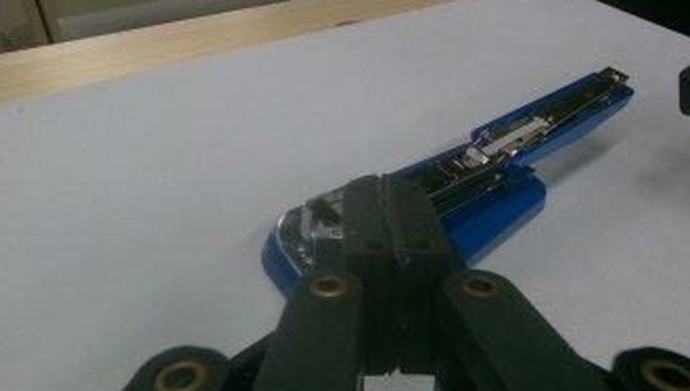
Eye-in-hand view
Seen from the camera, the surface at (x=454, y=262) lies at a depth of 0.078 meters.
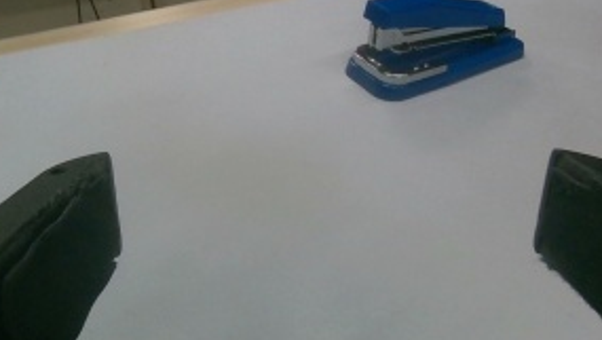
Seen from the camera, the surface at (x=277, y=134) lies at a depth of 0.269 meters.
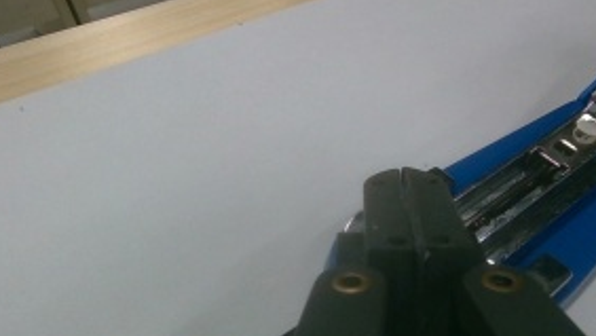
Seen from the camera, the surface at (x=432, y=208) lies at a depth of 0.088 meters.
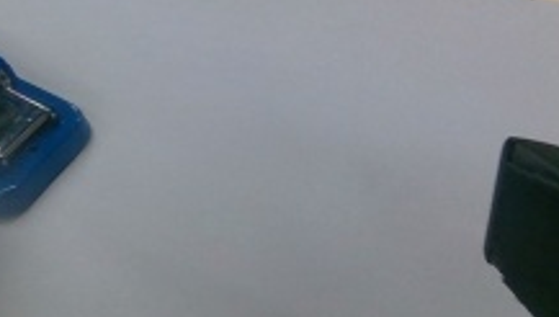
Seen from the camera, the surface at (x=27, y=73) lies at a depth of 0.214 meters.
